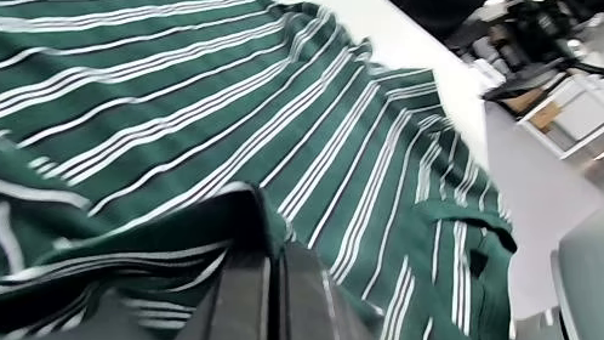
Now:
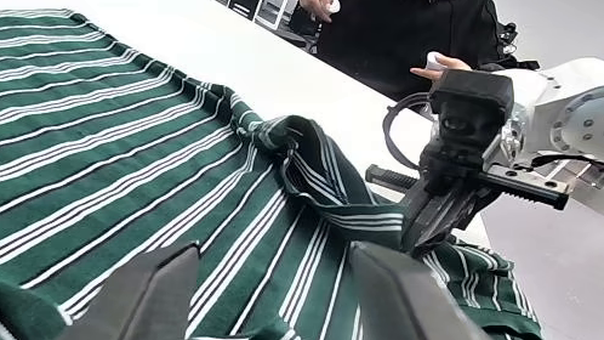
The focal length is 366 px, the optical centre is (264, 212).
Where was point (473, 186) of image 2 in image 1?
moved
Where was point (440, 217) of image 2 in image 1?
moved
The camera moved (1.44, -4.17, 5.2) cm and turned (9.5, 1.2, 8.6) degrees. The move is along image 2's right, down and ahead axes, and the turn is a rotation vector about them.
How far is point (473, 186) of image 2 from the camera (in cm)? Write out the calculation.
Match in image 1: it moved, so can't triangulate
Depth ≈ 25.0 cm
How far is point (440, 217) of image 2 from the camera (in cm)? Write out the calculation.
Match in image 1: it moved, so can't triangulate
Depth ≈ 24.5 cm
